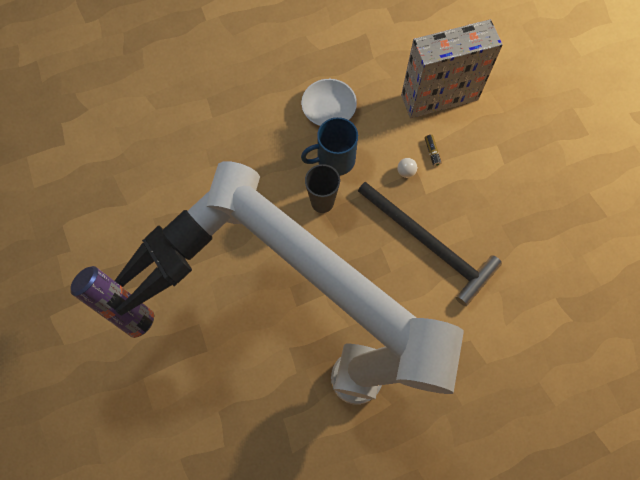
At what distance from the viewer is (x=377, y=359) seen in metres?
0.894

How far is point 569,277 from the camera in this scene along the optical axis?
4.006 ft

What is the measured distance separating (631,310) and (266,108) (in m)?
0.829

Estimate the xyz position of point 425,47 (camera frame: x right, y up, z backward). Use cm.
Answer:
(19.4, 35.4, -116.3)

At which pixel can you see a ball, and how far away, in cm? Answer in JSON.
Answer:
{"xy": [407, 167], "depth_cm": 125.6}

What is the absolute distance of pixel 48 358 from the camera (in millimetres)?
1175

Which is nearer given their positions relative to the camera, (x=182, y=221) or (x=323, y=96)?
(x=182, y=221)

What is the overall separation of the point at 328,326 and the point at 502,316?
0.330 m

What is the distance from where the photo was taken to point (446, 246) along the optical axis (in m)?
1.222

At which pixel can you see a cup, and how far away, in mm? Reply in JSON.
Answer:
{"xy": [322, 185], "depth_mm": 1250}

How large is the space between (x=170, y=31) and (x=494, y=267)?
2.842ft

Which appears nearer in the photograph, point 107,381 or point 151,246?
point 151,246

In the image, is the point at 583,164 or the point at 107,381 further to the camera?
the point at 583,164

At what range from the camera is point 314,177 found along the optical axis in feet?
3.974

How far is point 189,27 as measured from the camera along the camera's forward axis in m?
1.410

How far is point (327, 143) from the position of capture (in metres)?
1.306

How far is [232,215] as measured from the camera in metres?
0.976

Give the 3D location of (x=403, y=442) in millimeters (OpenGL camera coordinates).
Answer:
(148, -360, -1124)

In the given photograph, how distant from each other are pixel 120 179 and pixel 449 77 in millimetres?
688
